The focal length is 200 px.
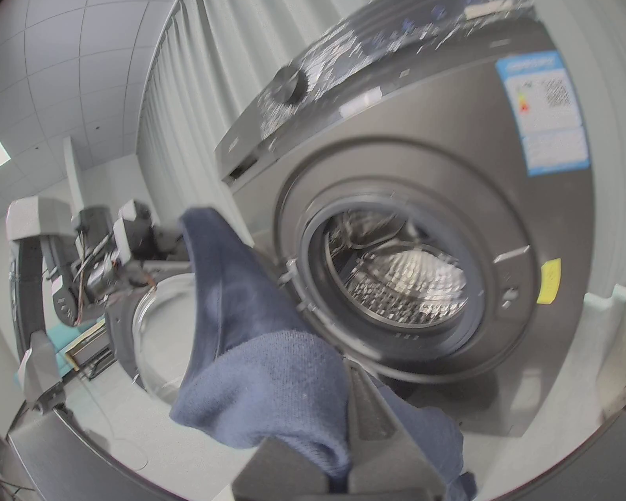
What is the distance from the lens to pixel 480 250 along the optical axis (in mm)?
189

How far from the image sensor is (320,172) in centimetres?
28.7

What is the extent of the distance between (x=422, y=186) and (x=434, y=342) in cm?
26.6

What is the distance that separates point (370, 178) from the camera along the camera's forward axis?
24.4 cm

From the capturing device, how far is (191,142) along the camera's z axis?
146.1 cm

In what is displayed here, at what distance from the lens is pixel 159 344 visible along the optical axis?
0.350 meters

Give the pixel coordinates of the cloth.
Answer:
(270, 361)

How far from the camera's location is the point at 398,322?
42.4 centimetres

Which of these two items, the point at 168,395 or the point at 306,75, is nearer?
the point at 306,75

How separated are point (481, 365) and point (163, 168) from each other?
3214 mm

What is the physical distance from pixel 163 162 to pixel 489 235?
3066 millimetres

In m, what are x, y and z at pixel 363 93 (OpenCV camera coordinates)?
(0.052, -0.173, 0.185)

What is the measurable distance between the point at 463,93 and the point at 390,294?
0.502 m

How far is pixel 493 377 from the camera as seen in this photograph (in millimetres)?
219

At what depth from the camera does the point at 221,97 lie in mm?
1024

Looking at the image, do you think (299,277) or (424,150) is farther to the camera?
(299,277)

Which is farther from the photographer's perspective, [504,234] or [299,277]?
[299,277]

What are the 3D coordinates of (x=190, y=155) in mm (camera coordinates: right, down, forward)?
(-1073, -815, 1554)
